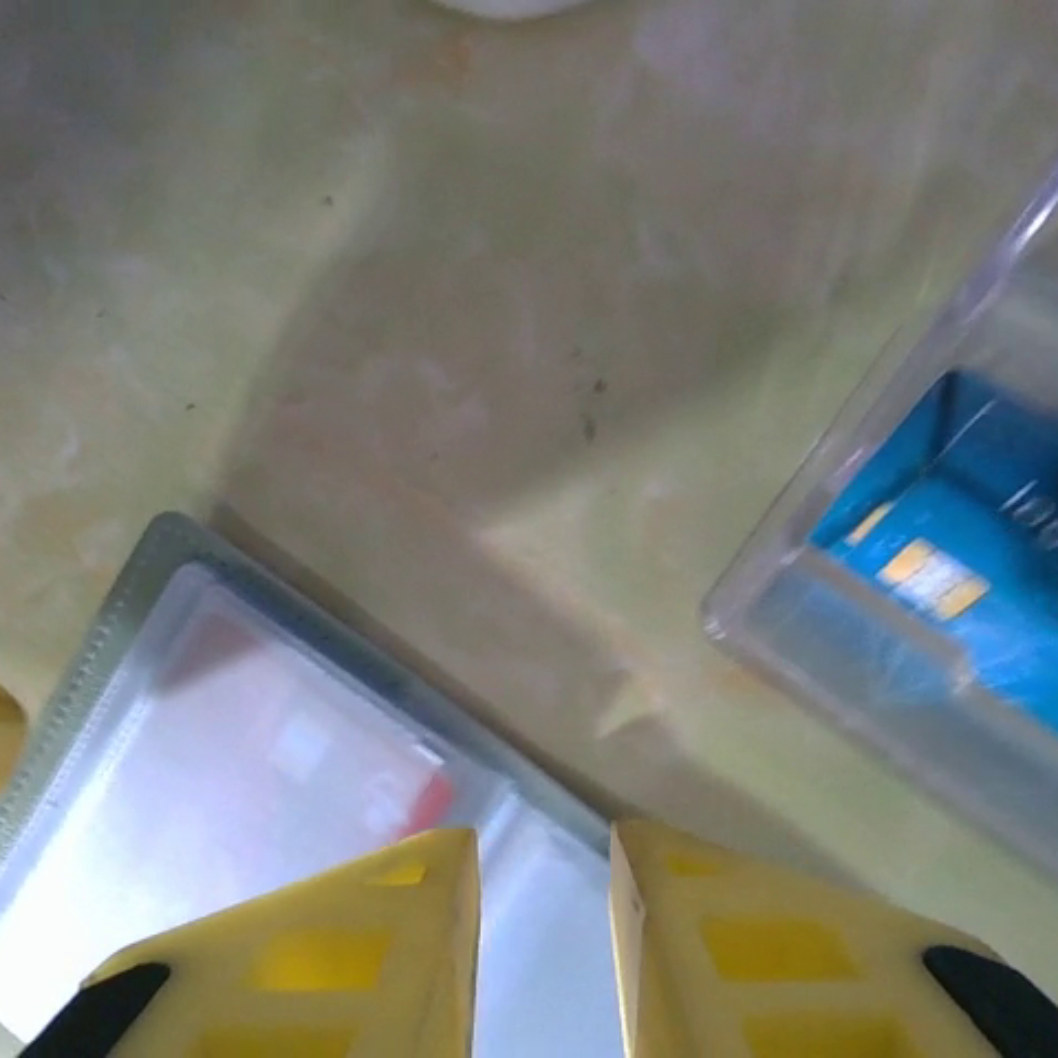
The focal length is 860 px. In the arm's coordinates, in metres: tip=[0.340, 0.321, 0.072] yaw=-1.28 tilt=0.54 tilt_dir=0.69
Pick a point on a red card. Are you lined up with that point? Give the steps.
Red card: at (314, 739)
Where the gripper would land: (618, 761)
Offset right in the picture: about -0.051 m
Offset up in the picture: about 0.005 m
Picture right, in the arm's axes = (cos(yaw), sin(yaw)) = (cos(-1.28), sin(-1.28)) = (0.287, -0.958)
Picture up, in the arm's axes = (-sin(yaw), cos(yaw)) = (0.958, 0.287)
Move = offset right * picture right + offset up * picture up = -0.051 * (0.287, -0.958) + 0.005 * (0.958, 0.287) = (-0.010, 0.050) m
New position = tip + move = (0.340, 0.321) + (-0.010, 0.050) = (0.330, 0.371) m
Length of the move = sqrt((-0.010)^2 + 0.050^2) = 0.051 m
Lined up (within 0.02 m)? 0.051 >= 0.02, so no
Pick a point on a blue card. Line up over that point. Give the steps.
Blue card: at (1052, 552)
Where the gripper would land: (618, 761)
Offset right in the picture: about 0.057 m
Offset up in the picture: about 0.032 m
Picture right, in the arm's axes = (cos(yaw), sin(yaw)) = (cos(-1.28), sin(-1.28)) = (0.287, -0.958)
Picture up, in the arm's axes = (-sin(yaw), cos(yaw)) = (0.958, 0.287)
Move = offset right * picture right + offset up * picture up = 0.057 * (0.287, -0.958) + 0.032 * (0.958, 0.287) = (0.047, -0.045) m
New position = tip + move = (0.340, 0.321) + (0.047, -0.045) = (0.387, 0.276) m
Length of the move = sqrt(0.047^2 + (-0.045)^2) = 0.065 m
Lined up to begin with (within 0.02 m)? 0.065 >= 0.02, so no
